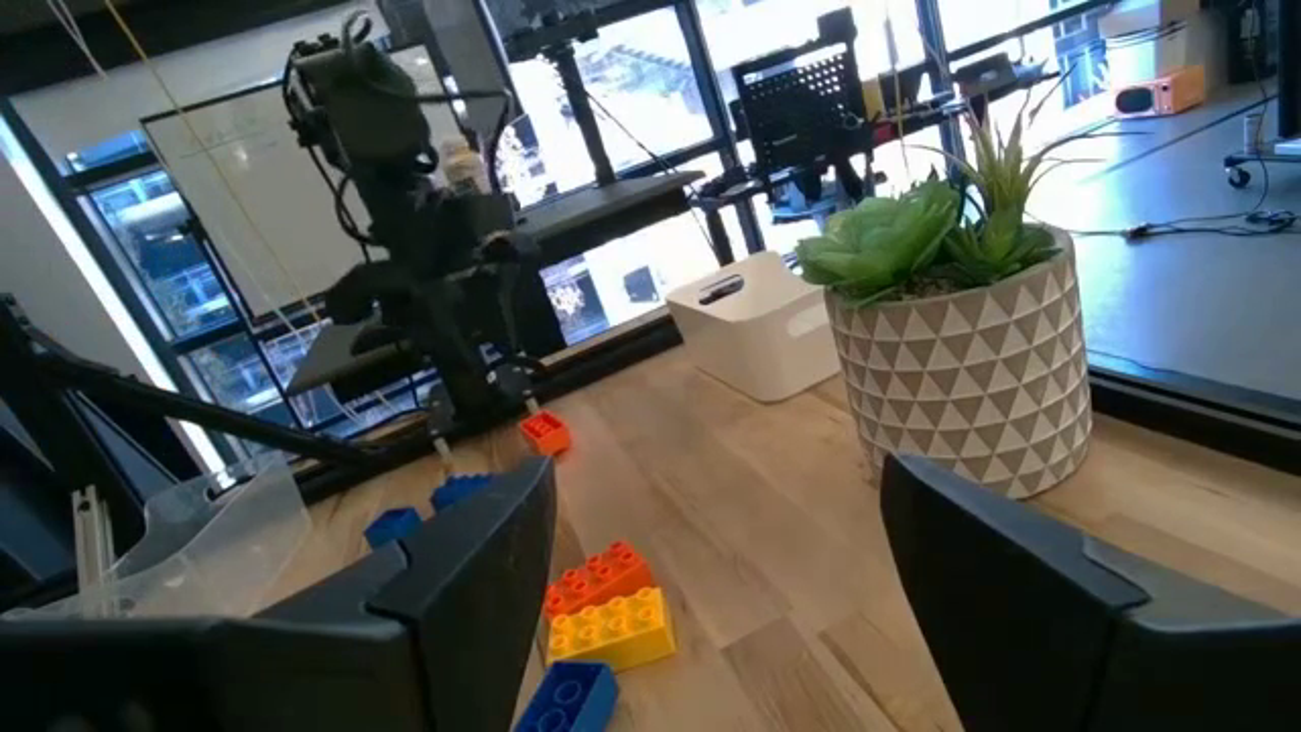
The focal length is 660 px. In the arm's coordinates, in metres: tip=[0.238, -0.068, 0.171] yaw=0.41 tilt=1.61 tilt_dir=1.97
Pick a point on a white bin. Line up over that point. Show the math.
White bin: at (747, 348)
Where the gripper would land: below the image
Offset right in the image ≈ 0.024 m
Offset up in the image ≈ 0.429 m
Image right, in the arm's axes = (cos(yaw), sin(yaw)) = (cos(0.41), sin(0.41)) = (0.917, 0.399)
Image up, in the arm's axes = (-sin(yaw), cos(yaw)) = (-0.399, 0.917)
Move = offset right × image right + offset up × image up = 0.024 × (0.917, 0.399) + 0.429 × (-0.399, 0.917) = (-0.149, 0.403) m
Goal = tip + move = (0.238, -0.068) + (-0.149, 0.403) = (0.089, 0.335) m
Distance to move = √((-0.149)² + 0.403²) = 0.430 m
Already lined up (within 0.02 m)? 0.430 ≥ 0.02, so no
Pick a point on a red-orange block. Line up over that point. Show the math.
Red-orange block: at (612, 576)
Where the gripper would land: below the image
Offset right in the image ≈ -0.094 m
Offset up in the image ≈ 0.230 m
Image right, in the arm's axes = (cos(yaw), sin(yaw)) = (cos(0.41), sin(0.41)) = (0.917, 0.399)
Image up, in the arm's axes = (-sin(yaw), cos(yaw)) = (-0.399, 0.917)
Move = offset right × image right + offset up × image up = -0.094 × (0.917, 0.399) + 0.230 × (-0.399, 0.917) = (-0.178, 0.173) m
Goal = tip + move = (0.238, -0.068) + (-0.178, 0.173) = (0.060, 0.105) m
Distance to move = √((-0.178)² + 0.173²) = 0.248 m
Already lined up (within 0.02 m)? 0.248 ≥ 0.02, so no
